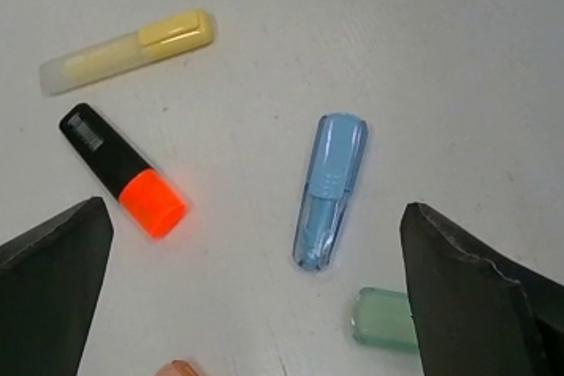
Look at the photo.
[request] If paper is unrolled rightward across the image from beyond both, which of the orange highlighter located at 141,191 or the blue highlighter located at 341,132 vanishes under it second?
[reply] the blue highlighter
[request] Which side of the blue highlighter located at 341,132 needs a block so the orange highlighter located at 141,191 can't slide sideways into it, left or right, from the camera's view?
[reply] left
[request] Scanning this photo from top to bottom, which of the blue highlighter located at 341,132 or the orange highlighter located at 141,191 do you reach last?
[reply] the orange highlighter
